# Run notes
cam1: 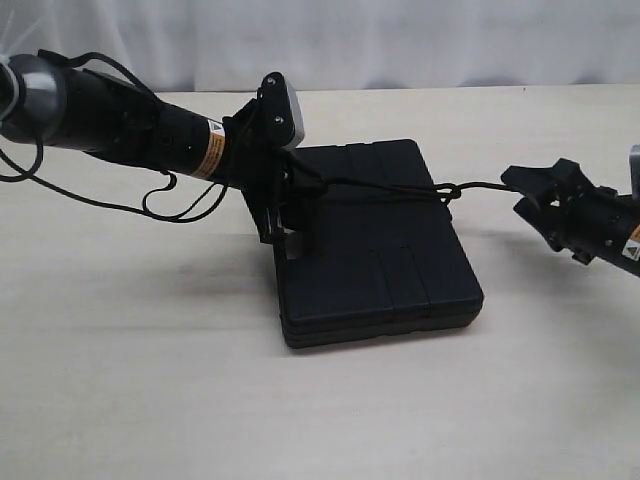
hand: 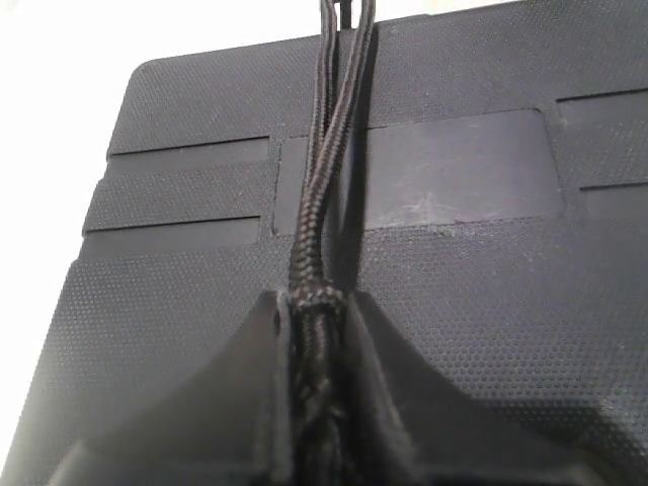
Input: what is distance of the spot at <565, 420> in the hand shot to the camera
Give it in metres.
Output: 0.126 meters
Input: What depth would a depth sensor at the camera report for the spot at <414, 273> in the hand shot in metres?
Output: 0.155 meters
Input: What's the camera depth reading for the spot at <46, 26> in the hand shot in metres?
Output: 0.406 meters
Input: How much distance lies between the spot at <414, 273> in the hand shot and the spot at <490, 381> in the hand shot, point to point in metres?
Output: 0.037 meters
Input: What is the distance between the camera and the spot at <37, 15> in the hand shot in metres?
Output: 0.419 meters
